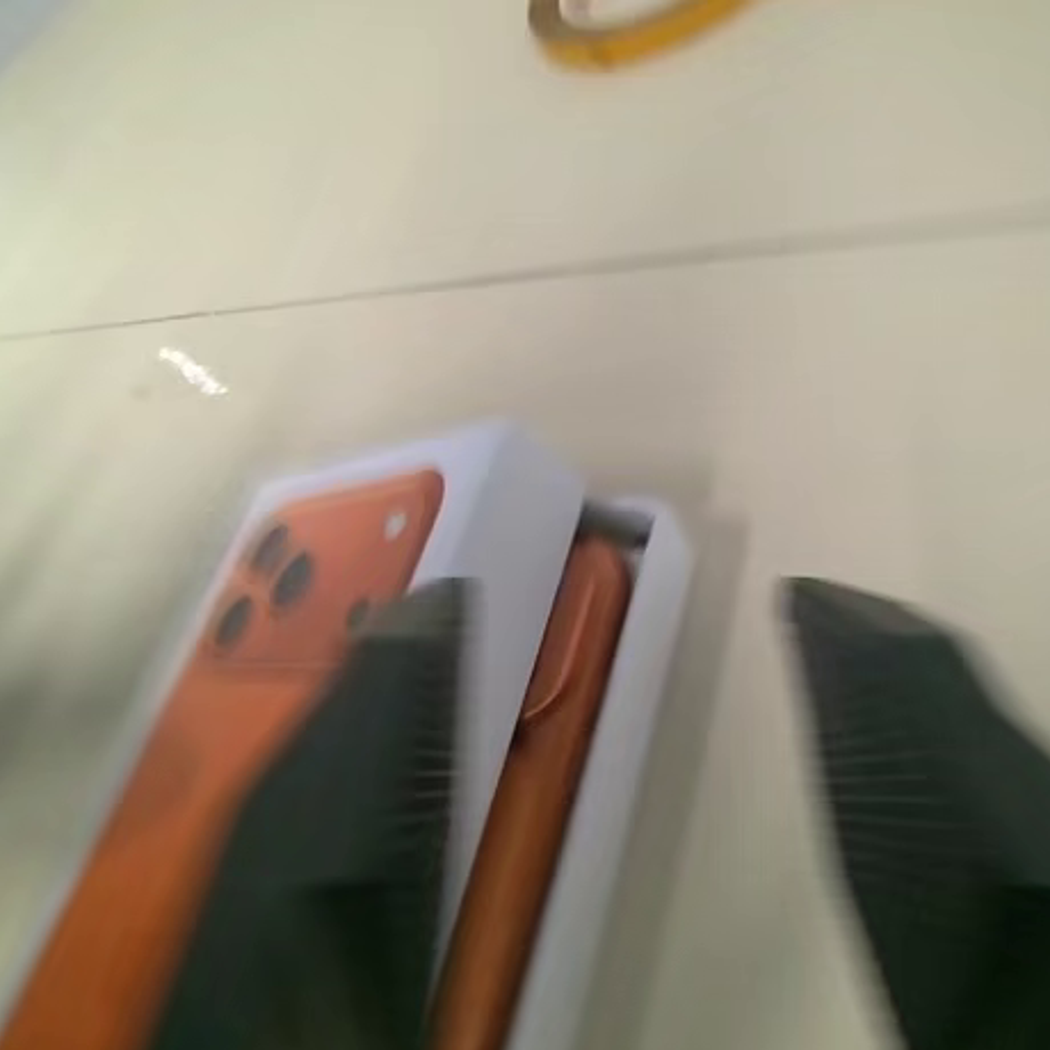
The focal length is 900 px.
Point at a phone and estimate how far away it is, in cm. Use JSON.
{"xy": [576, 637], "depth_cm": 16.4}
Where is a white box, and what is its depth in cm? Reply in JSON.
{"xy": [628, 688], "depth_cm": 16.6}
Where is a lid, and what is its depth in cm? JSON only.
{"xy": [517, 526], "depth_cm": 16.5}
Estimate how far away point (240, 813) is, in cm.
7.3
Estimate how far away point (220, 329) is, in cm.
36.3
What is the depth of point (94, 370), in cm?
39.8
